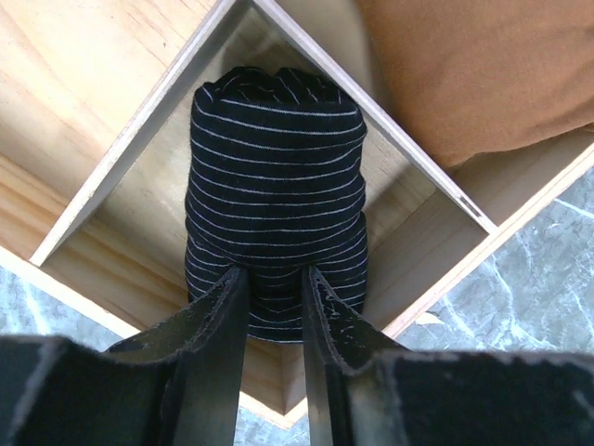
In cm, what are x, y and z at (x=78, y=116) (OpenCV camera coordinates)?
(-8.5, -4.1, 15.4)

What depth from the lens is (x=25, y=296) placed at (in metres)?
0.19

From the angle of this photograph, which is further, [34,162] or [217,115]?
[34,162]

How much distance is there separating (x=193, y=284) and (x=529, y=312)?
0.573 feet

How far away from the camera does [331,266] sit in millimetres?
132

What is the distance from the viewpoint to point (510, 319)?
0.21 meters

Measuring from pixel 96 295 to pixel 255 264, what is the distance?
5.9cm

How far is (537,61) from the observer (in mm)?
112

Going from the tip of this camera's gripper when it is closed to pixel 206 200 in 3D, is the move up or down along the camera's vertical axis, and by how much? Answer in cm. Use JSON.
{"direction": "up", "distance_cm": 2.5}

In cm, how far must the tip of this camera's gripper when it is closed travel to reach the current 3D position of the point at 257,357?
4.8

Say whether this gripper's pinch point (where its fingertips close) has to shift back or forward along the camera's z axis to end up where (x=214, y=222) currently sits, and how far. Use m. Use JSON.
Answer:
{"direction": "back", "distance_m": 0.027}

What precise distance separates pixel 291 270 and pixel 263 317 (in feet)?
0.06

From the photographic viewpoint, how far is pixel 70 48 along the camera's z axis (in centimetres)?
14.5

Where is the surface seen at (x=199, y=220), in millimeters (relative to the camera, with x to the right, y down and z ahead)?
(-31, -1, 125)

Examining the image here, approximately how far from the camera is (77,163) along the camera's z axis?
0.529 feet

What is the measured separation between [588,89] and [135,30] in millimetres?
148

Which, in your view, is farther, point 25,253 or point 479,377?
point 25,253

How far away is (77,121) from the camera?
0.15 metres

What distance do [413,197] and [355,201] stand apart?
0.06 metres

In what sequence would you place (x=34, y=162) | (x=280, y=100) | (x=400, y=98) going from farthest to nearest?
(x=34, y=162)
(x=400, y=98)
(x=280, y=100)

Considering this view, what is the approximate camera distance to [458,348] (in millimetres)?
222

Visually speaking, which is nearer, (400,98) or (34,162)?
(400,98)

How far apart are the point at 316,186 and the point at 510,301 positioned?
0.15 m

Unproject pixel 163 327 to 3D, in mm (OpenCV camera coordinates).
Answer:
(-29, 23, 86)

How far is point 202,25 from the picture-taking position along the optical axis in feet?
0.34

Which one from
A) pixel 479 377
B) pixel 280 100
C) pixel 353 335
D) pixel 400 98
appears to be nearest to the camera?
pixel 479 377

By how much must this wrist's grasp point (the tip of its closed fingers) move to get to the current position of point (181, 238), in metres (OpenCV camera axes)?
(-0.044, -0.012, 0.028)
